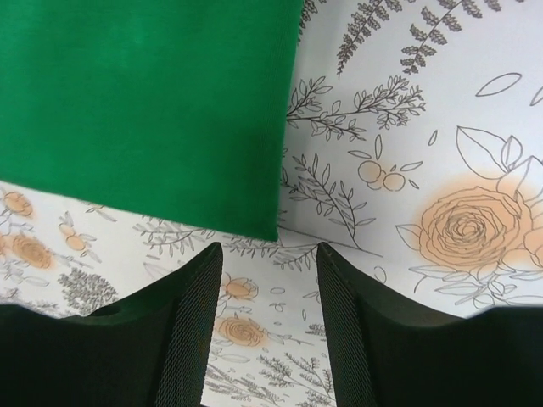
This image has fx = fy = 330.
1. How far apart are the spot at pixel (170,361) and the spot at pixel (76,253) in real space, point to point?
163 millimetres.
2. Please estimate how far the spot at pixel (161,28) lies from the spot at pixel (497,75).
112 millimetres.
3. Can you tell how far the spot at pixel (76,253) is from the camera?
205 millimetres.
